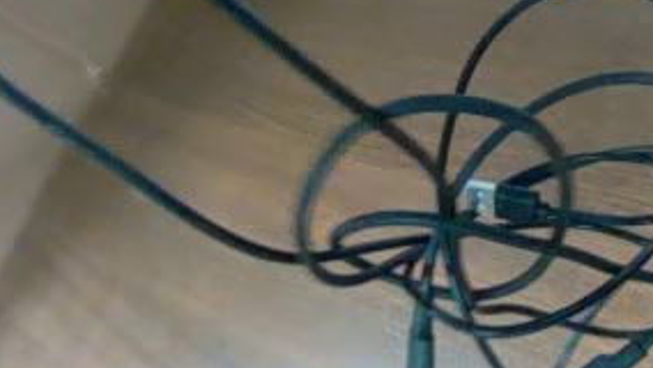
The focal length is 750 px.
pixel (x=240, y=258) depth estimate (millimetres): 686
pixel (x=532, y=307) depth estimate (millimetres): 467
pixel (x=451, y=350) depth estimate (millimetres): 496
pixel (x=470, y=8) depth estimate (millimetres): 618
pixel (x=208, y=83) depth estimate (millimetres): 844
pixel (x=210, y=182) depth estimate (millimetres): 765
